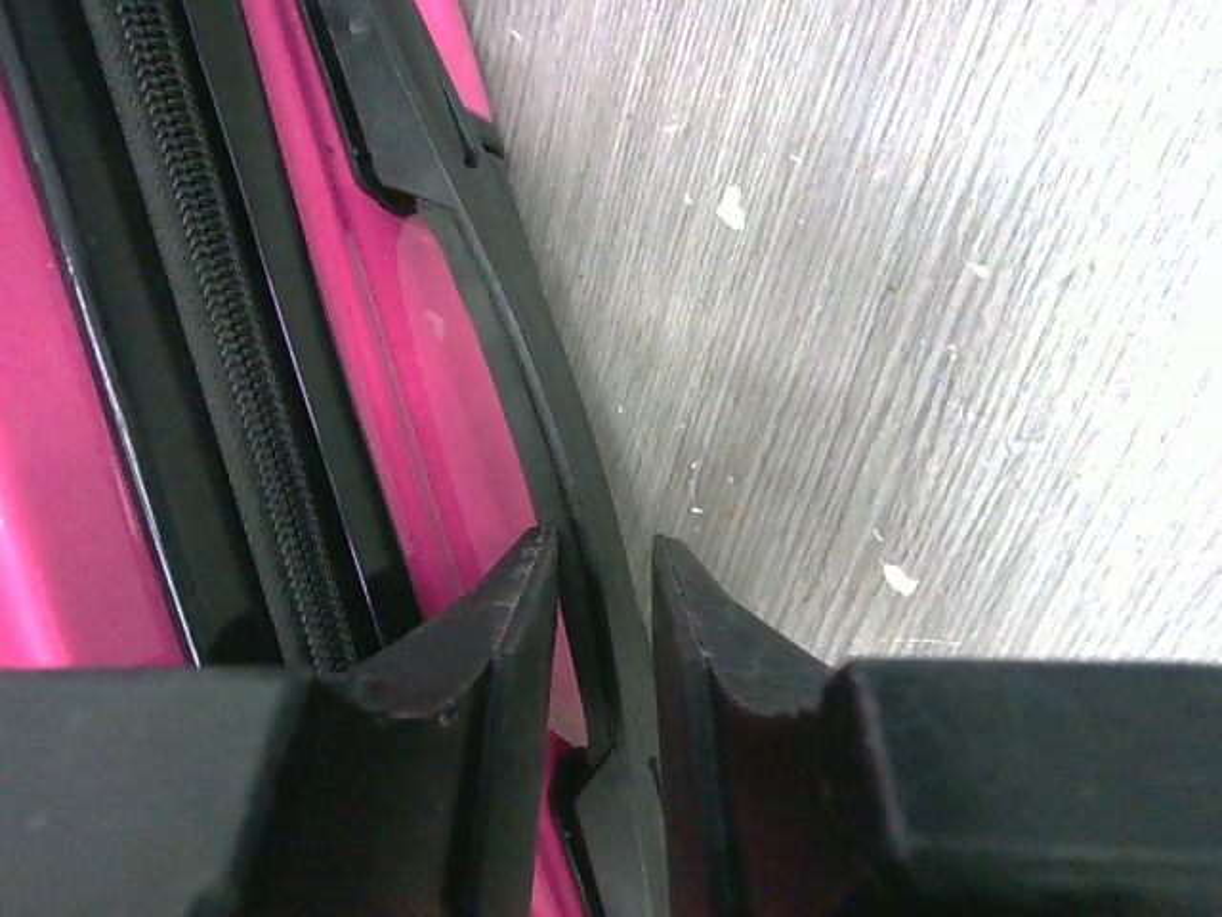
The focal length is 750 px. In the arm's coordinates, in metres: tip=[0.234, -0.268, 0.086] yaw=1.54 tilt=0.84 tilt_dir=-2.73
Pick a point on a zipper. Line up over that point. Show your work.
Zipper: at (142, 39)
Spot straight below the gripper: (711, 490)
Gap right in the picture: about -0.063 m
Gap up in the picture: about 0.089 m
Picture right, in the arm's axes = (cos(yaw), sin(yaw)) = (cos(1.54), sin(1.54)) = (0.031, 1.000)
Picture up, in the arm's axes = (-sin(yaw), cos(yaw)) = (-1.000, 0.031)
Move = gap right * picture right + gap up * picture up = -0.063 * (0.031, 1.000) + 0.089 * (-1.000, 0.031) = (-0.091, -0.060) m
Target = tip + move = (0.234, -0.268) + (-0.091, -0.060) = (0.143, -0.328) m
Length of the move = sqrt((-0.091)^2 + (-0.060)^2) = 0.109 m
Lined up already (within 0.02 m)? 0.109 >= 0.02, so no
